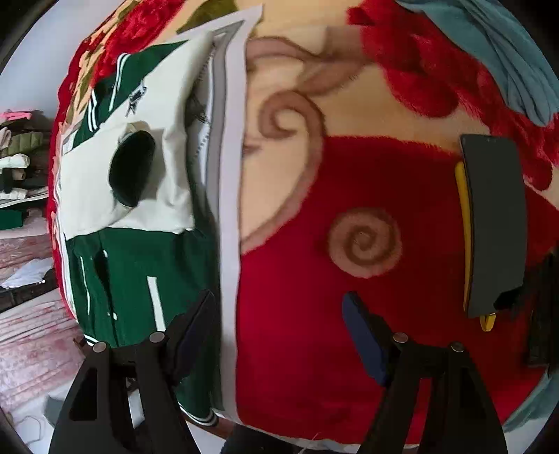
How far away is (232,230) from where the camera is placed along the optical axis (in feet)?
0.600

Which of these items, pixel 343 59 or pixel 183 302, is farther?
pixel 183 302

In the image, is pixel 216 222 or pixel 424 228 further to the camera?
pixel 216 222

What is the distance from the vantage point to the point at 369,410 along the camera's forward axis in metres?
0.152

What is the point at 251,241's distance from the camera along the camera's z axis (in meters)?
0.180

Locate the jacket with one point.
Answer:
(140, 265)

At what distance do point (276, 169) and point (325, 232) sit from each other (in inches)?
2.47

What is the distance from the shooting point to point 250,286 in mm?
184

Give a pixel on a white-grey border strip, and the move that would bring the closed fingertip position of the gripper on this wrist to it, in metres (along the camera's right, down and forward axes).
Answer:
(229, 210), offset (-0.044, -0.060, 0.053)

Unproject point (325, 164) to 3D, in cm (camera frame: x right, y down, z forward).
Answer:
(3.5, -5.5, 15.3)

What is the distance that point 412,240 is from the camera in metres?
0.136

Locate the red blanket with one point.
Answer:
(314, 332)

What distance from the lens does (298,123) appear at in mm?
156

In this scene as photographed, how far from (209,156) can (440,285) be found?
0.737ft

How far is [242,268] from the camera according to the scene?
0.607 feet

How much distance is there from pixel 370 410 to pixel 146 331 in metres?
0.301

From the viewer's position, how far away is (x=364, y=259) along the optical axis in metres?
0.150

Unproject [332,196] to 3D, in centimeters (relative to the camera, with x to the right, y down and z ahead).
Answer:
(4.0, -3.0, 15.4)

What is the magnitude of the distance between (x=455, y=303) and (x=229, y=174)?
0.720ft
